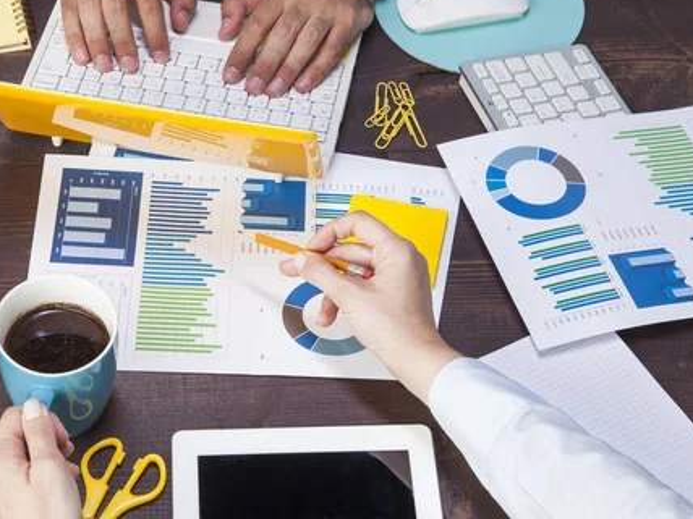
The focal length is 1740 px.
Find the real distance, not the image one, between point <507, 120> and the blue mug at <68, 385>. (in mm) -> 425 millimetres.
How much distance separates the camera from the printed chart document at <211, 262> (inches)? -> 49.0 inches.
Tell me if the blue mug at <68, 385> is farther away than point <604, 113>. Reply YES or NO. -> NO.
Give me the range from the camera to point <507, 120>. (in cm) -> 132.3 centimetres.
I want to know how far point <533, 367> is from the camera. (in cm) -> 120.2 centimetres.
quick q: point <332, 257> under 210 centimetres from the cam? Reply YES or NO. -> YES.
